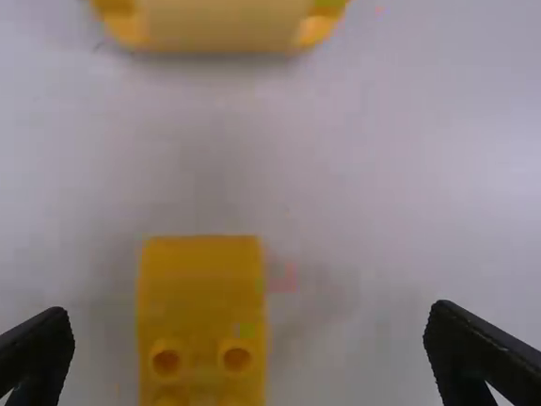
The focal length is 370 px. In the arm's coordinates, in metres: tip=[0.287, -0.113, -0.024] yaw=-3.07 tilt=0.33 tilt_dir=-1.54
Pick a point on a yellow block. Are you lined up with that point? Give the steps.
Yellow block: pixel (204, 290)
Spot straight below the gripper: (249, 324)
Gap right in the image ~ -0.010 m
Gap up in the image ~ 0.013 m
Image right, in the arm's axes = (cos(yaw), sin(yaw)) = (cos(-3.07), sin(-3.07)) = (-0.997, -0.072)
Image up, in the arm's axes = (-sin(yaw), cos(yaw)) = (0.072, -0.997)
Move = gap right * image right + gap up * image up = -0.010 * (-0.997, -0.072) + 0.013 * (0.072, -0.997) = (0.011, -0.012) m
New position = tip + move = (0.287, -0.113) + (0.011, -0.012) = (0.298, -0.125) m
Distance to move = sqrt(0.011**2 + (-0.012)**2) = 0.016 m
Lined up (within 0.02 m)? 0.016 < 0.02, so yes
